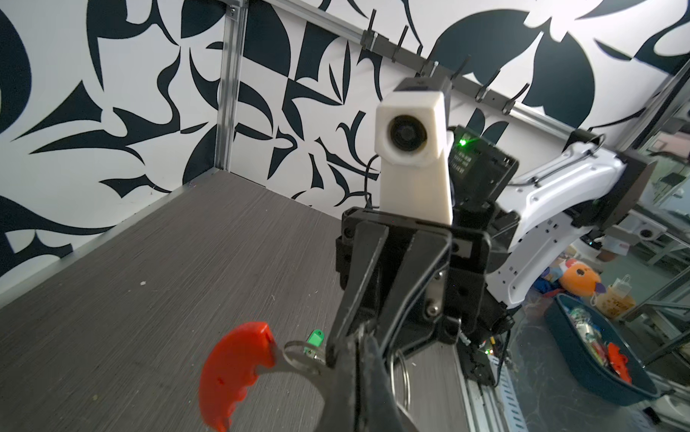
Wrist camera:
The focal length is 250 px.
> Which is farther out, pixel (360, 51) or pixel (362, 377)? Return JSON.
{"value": "pixel (360, 51)"}
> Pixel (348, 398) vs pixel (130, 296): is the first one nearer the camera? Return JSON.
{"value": true}
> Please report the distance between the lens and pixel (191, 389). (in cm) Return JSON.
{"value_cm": 35.6}
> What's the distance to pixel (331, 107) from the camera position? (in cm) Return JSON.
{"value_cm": 69.8}
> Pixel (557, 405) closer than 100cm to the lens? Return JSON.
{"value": true}
